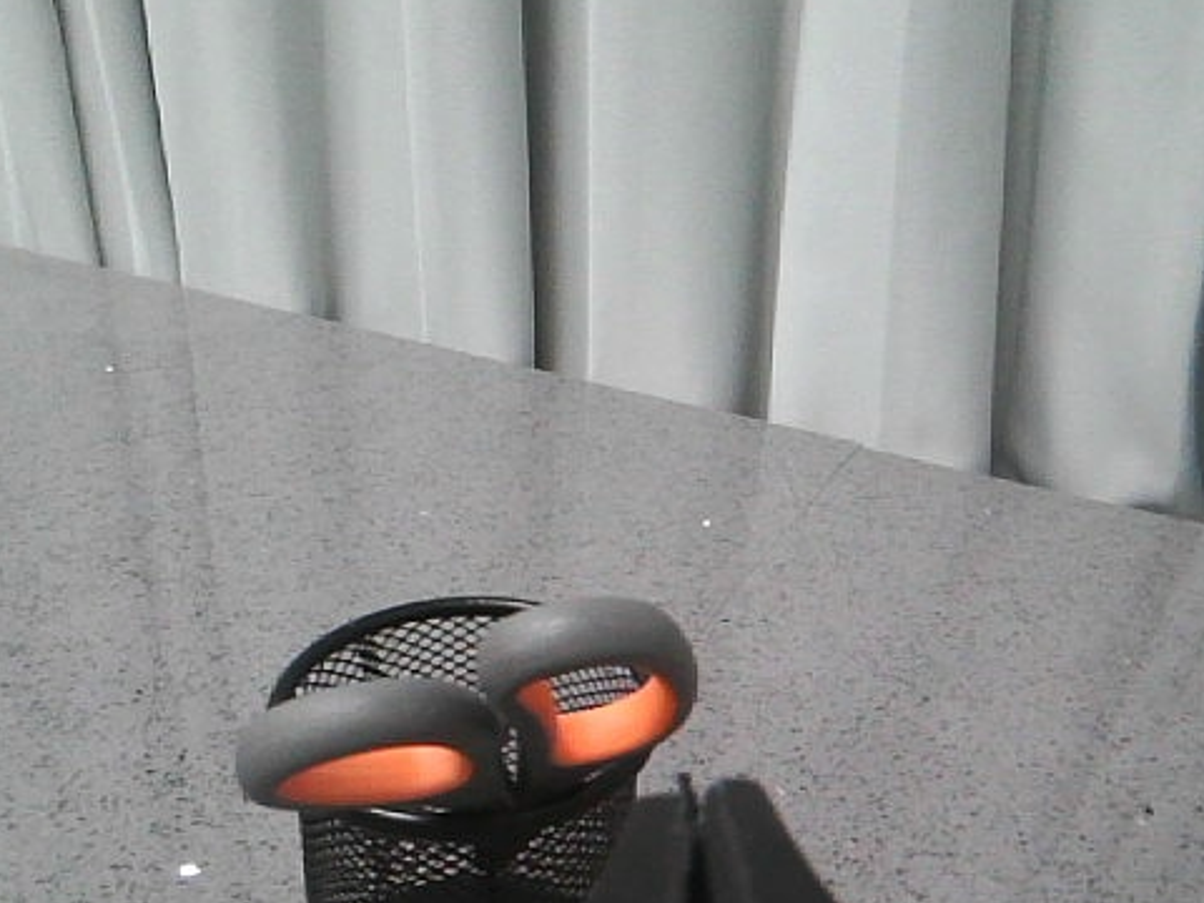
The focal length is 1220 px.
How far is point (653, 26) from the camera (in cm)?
65.9
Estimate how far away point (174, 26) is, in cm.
76.9
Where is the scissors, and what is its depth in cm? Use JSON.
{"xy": [605, 658], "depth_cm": 18.7}
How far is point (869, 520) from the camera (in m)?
0.61
